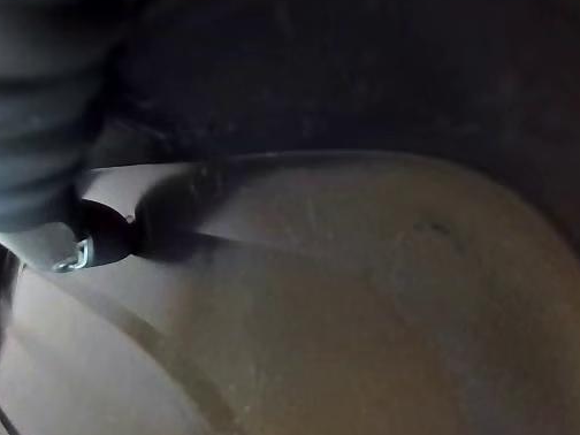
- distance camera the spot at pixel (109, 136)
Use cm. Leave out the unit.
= 10.6
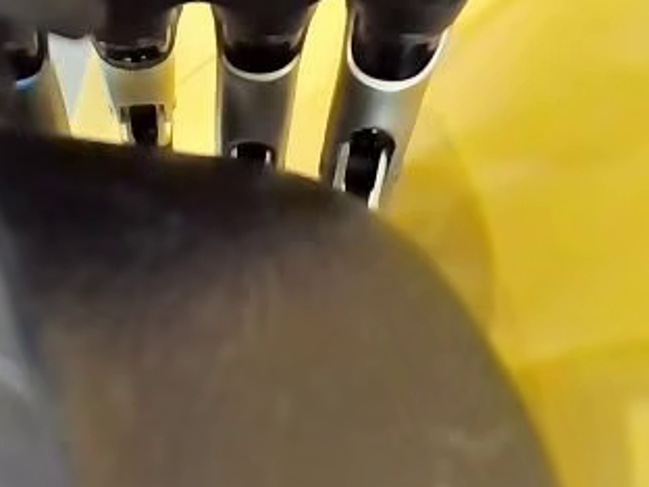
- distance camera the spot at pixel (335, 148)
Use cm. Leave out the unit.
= 13.8
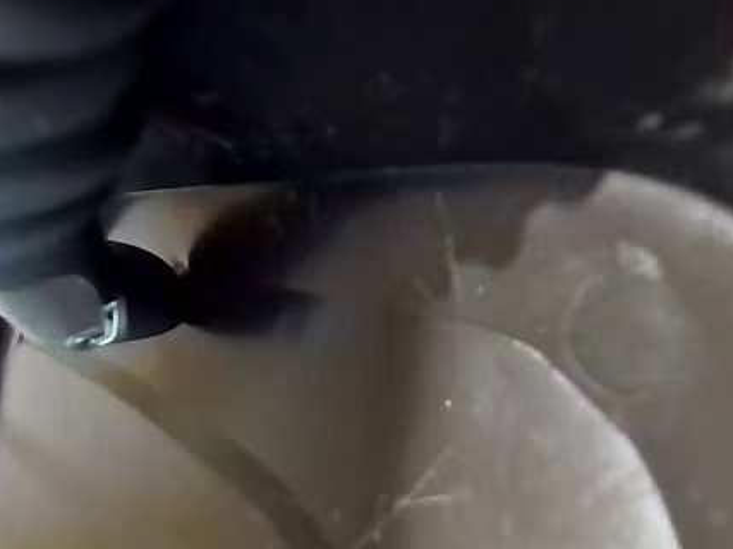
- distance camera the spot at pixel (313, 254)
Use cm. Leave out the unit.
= 11.2
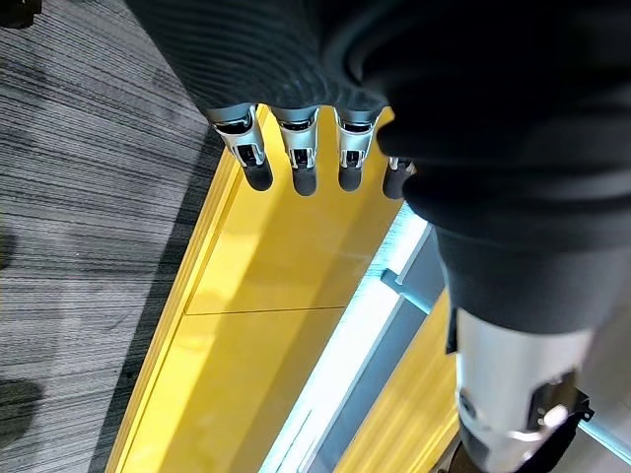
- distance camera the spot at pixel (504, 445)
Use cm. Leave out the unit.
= 8.4
